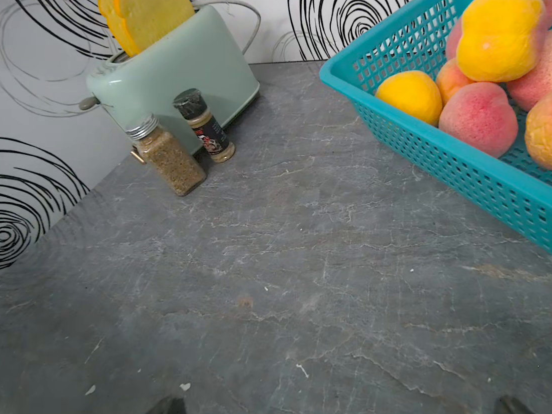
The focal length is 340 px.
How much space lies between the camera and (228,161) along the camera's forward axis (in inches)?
21.88

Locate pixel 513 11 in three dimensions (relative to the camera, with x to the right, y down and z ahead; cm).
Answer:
(19.8, -15.3, 24.0)

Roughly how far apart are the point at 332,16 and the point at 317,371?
0.575 m

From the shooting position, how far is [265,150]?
0.527 meters

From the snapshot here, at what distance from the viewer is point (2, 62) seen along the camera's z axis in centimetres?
65.1

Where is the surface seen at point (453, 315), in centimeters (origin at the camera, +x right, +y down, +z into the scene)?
(14.2, 8.1, 25.2)

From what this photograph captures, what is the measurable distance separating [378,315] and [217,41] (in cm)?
47.1

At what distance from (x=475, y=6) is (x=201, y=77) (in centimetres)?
41.1

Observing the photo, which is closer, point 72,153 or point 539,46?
point 539,46

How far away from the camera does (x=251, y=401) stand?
0.298 meters

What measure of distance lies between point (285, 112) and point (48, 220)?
1.664 feet

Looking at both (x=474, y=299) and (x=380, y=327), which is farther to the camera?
(x=380, y=327)

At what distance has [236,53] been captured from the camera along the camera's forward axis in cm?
59.0

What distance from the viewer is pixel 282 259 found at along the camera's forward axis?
37.6cm

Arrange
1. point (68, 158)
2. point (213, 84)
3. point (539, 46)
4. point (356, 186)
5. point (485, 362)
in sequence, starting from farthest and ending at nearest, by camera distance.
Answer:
1. point (68, 158)
2. point (213, 84)
3. point (356, 186)
4. point (539, 46)
5. point (485, 362)

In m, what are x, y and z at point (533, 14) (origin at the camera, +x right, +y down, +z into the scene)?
(0.213, -0.150, 0.235)

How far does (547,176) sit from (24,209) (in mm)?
833

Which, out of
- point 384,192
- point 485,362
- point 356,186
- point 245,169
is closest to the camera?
point 485,362

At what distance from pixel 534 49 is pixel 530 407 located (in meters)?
0.258

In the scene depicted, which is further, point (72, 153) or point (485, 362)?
point (72, 153)

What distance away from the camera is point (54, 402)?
16.12 inches

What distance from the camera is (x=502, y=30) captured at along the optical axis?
0.246 meters

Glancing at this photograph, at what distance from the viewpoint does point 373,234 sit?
0.336 m
